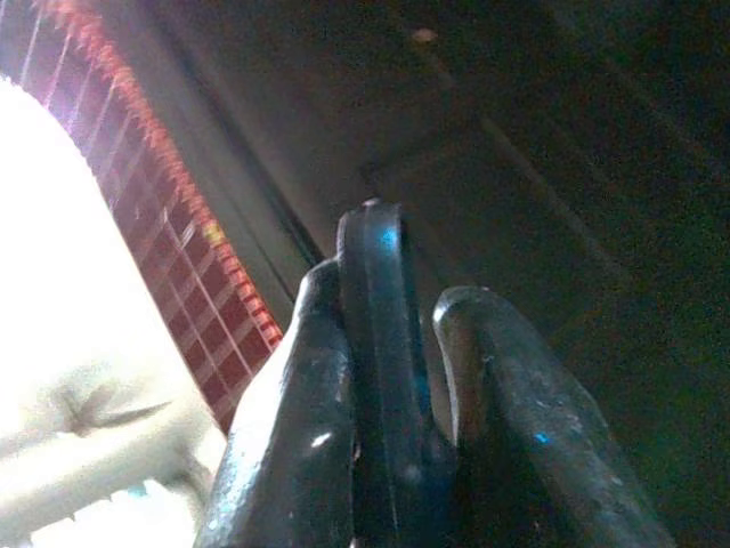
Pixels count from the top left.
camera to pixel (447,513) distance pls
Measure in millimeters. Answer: 65
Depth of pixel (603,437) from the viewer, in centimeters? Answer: 6.0
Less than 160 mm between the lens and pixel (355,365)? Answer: yes
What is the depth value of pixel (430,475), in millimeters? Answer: 65
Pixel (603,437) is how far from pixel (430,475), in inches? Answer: 0.9
